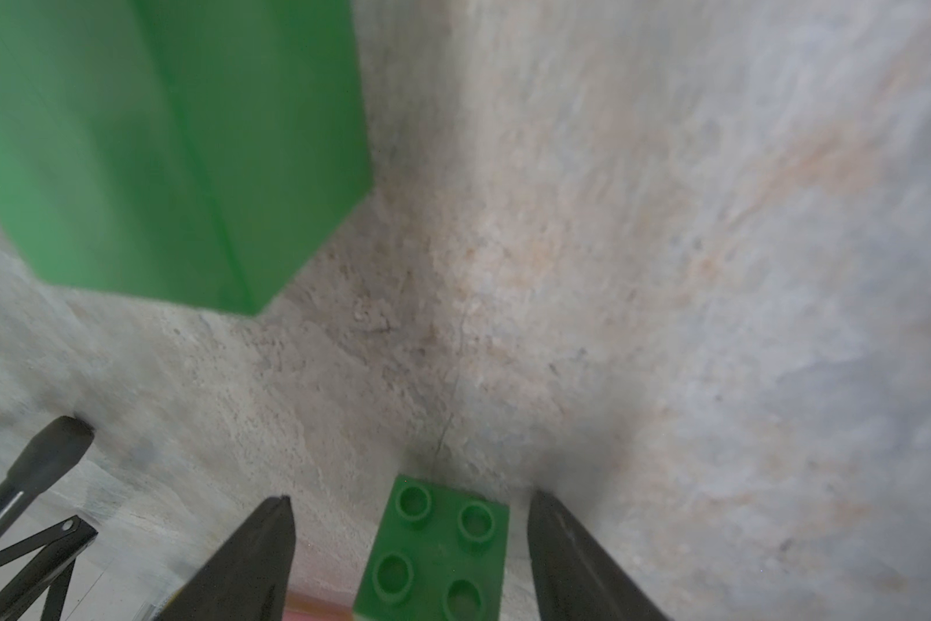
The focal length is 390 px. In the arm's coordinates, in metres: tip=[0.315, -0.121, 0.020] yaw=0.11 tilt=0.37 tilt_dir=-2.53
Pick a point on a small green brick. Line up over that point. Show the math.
Small green brick: at (437, 547)
Where the gripper would land: (412, 511)
Error right in the picture ≈ 0.007 m
Error up in the picture ≈ 0.003 m
Picture right, in the arm's axes = (cos(yaw), sin(yaw)) = (cos(0.11), sin(0.11)) = (0.994, 0.110)
Picture up, in the arm's axes = (-sin(yaw), cos(yaw)) = (-0.110, 0.994)
Move = error right × picture right + error up × picture up = 0.007 × (0.994, 0.110) + 0.003 × (-0.110, 0.994) = (0.007, 0.004) m
Target = tip + move = (0.315, -0.121) + (0.007, 0.004) = (0.322, -0.117) m
Distance to move = √(0.007² + 0.004²) = 0.008 m
Lined up to begin with (within 0.02 m)? 0.008 < 0.02, so yes
